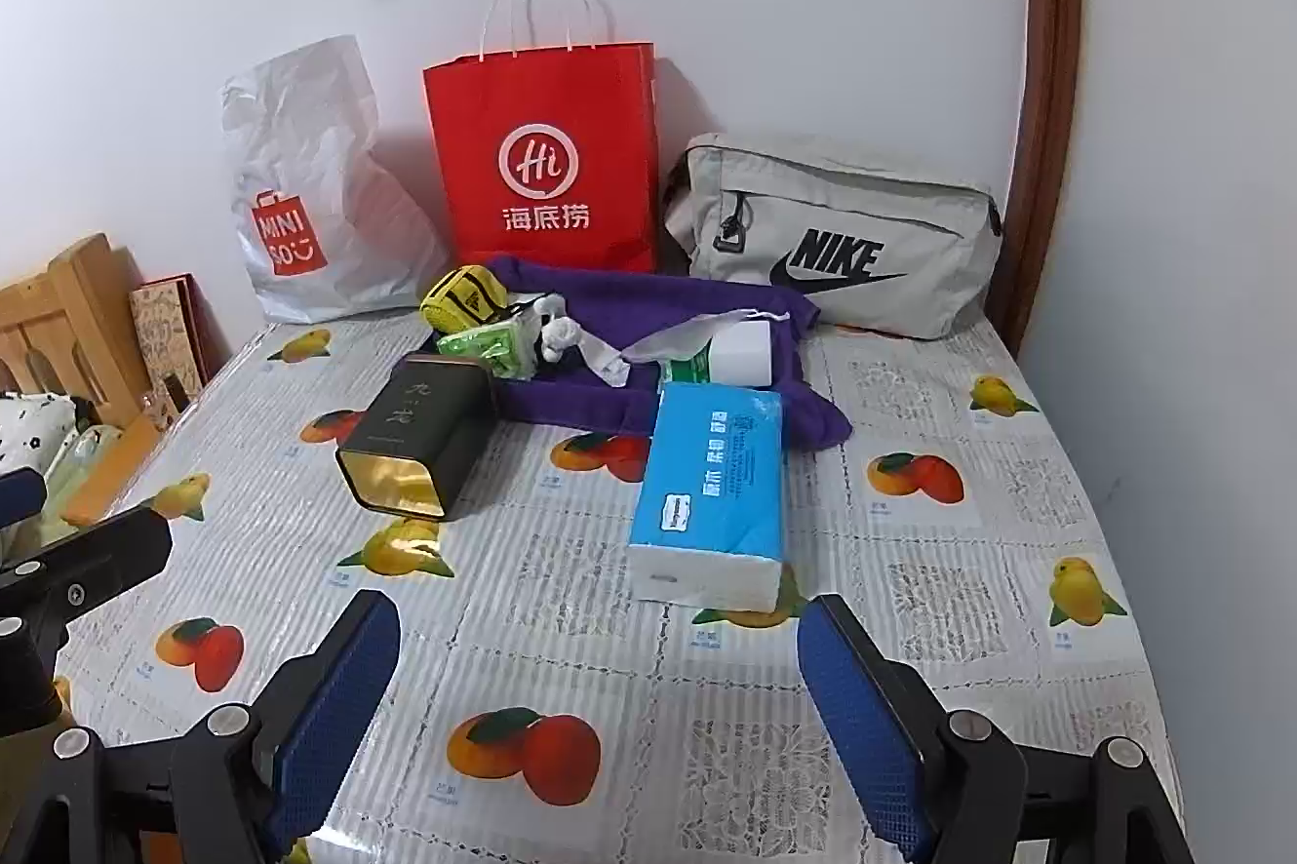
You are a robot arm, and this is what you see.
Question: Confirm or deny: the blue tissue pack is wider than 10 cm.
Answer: nope

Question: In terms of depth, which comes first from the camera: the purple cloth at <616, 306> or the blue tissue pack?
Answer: the blue tissue pack

